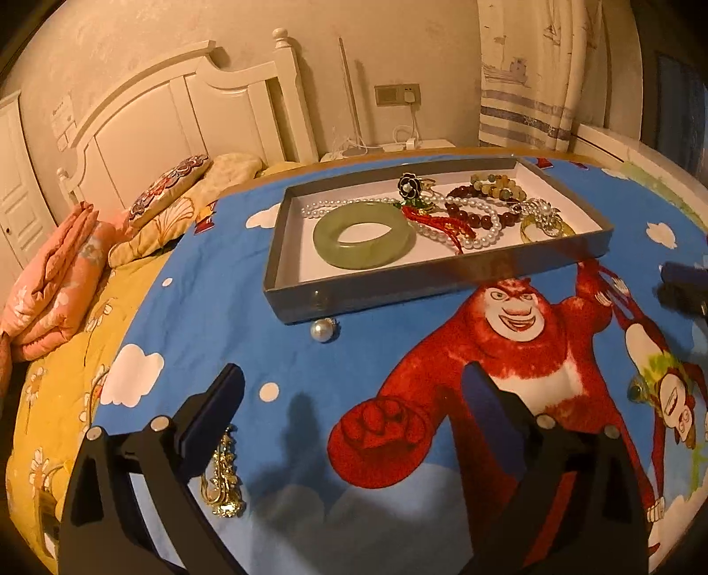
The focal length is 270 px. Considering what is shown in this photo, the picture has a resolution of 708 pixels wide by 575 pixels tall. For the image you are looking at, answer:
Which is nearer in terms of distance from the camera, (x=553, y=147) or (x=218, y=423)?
(x=218, y=423)

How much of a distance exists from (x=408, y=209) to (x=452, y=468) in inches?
7.59

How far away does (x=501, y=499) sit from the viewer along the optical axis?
82mm

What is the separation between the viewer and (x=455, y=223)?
208 millimetres

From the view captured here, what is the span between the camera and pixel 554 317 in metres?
0.143

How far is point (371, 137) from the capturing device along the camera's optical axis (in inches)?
38.03

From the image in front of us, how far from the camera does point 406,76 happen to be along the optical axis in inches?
30.91

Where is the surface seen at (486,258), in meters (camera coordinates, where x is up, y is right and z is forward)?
(0.021, 0.084, 0.156)

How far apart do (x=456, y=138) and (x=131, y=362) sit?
1222mm

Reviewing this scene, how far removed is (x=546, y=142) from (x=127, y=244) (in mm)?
1312

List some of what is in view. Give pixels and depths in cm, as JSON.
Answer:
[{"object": "tray", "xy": [443, 283], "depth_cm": 16.8}]

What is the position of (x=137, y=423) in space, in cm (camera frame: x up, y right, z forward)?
(-9.3, -15.1, 12.9)

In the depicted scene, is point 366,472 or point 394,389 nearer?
point 366,472

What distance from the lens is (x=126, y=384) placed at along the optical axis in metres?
0.153

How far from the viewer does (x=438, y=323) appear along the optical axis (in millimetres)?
160

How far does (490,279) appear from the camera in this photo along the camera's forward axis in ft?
0.561

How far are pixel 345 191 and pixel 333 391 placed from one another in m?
0.222

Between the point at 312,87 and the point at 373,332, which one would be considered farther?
the point at 312,87
